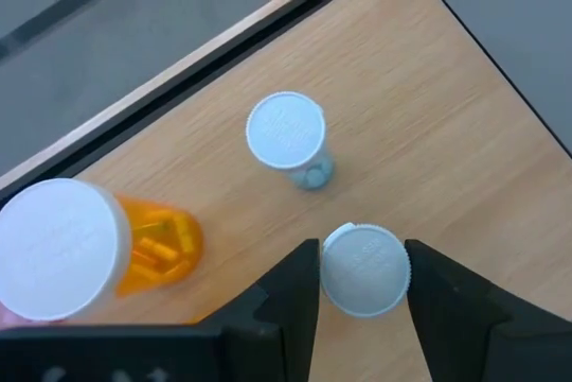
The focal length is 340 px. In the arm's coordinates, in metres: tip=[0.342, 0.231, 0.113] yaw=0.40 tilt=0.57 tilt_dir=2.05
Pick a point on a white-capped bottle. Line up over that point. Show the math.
White-capped bottle: pixel (362, 271)
Where the gripper would land: (363, 254)
Offset right in the picture ≈ 0.000 m
Offset up in the picture ≈ -0.005 m
Picture right, in the arm's axes = (cos(yaw), sin(yaw)) = (cos(0.40), sin(0.40)) = (0.921, 0.389)
Picture up, in the arm's axes = (-sin(yaw), cos(yaw)) = (-0.389, 0.921)
Move = offset right × picture right + offset up × picture up = 0.000 × (0.921, 0.389) + (-0.005) × (-0.389, 0.921) = (0.002, -0.005) m
New position = tip + move = (0.342, 0.231) + (0.002, -0.005) = (0.344, 0.226) m
Distance to move = √(0.002² + (-0.005)²) = 0.005 m
Lined up before the move (within 0.02 m)? 0.005 < 0.02, so yes
